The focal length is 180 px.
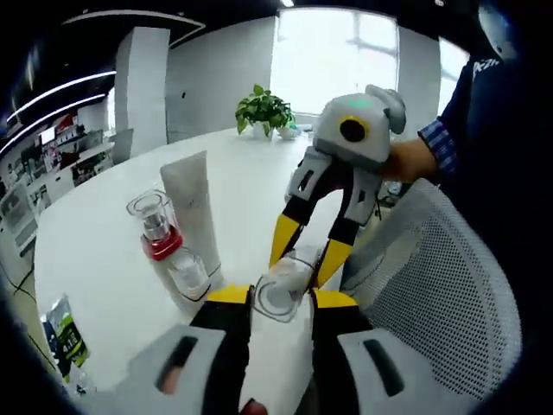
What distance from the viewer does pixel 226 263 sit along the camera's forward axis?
0.942 feet

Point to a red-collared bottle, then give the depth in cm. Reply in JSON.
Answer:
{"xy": [159, 237], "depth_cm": 13.6}

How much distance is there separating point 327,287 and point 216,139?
1.21 m

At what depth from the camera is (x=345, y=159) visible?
0.573 ft

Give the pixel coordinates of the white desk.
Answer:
(103, 224)

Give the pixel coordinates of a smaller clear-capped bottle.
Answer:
[188, 275]

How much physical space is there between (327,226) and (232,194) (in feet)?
0.86

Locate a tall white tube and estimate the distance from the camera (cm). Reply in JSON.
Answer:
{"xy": [194, 207], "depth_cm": 17.3}

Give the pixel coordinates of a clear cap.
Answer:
(281, 290)

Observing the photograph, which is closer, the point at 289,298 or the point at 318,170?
the point at 289,298

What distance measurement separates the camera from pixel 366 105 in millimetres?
126

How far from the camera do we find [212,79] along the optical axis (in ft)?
7.87

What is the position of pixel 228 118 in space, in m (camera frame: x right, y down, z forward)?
(-0.841, -1.459, 2.665)

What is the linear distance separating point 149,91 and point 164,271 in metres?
3.17

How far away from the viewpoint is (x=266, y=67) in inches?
82.99

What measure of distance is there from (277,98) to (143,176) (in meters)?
0.93

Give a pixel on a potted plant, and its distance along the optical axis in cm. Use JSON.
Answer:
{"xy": [264, 110], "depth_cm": 99.0}

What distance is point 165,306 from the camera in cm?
19.6

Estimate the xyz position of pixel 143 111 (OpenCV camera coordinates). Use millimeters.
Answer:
(-2082, -1457, 1900)

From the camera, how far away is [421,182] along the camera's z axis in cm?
20.5

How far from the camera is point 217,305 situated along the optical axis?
7.9 centimetres

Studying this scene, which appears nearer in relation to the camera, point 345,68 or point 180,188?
point 180,188

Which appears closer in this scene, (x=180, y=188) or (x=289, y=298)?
(x=289, y=298)
